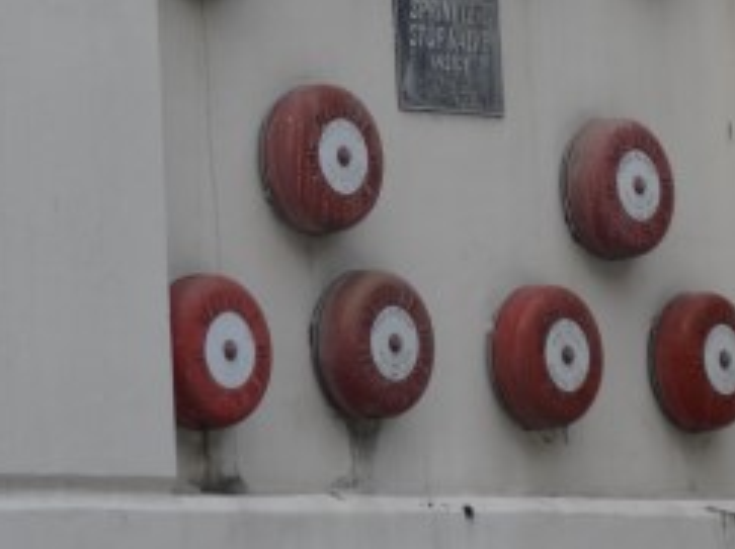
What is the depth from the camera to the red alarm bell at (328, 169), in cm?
1191.3
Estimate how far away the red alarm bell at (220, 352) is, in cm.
1145.0
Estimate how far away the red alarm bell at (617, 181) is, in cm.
1288.1
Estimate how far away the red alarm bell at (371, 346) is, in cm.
1193.7
